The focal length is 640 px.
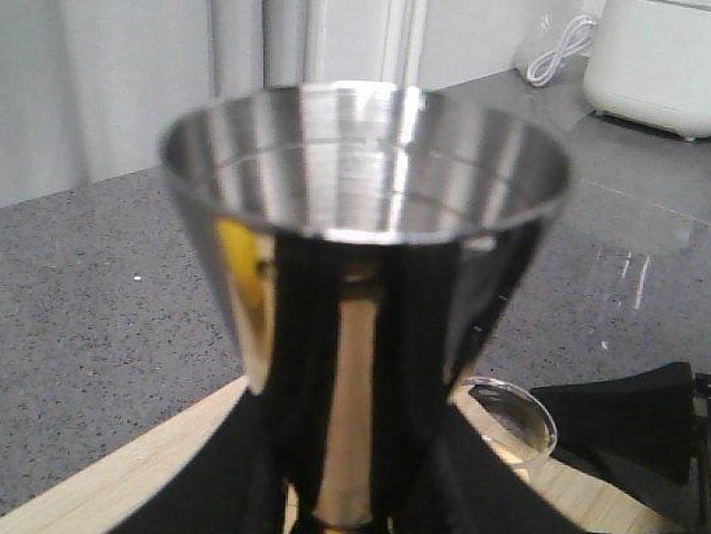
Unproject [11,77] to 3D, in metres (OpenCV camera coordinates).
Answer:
(-0.274, -0.151, 0.501)

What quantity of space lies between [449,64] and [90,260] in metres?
0.63

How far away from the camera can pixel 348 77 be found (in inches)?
30.98

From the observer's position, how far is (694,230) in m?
0.61

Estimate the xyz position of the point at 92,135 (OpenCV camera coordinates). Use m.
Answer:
(-0.247, -0.123, 0.594)

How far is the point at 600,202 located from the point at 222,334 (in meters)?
0.42

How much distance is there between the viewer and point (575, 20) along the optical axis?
0.94 meters

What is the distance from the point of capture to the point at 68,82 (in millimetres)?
552

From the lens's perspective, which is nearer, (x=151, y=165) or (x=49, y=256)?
(x=49, y=256)

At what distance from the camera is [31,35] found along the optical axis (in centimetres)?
50.3

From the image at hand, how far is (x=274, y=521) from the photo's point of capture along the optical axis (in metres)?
0.07

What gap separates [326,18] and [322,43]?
0.091 feet

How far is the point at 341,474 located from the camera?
0.08 meters

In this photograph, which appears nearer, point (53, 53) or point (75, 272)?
point (75, 272)

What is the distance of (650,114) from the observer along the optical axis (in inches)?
31.97

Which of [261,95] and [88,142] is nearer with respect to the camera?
[261,95]

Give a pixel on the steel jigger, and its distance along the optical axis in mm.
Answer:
[365,216], 117 mm
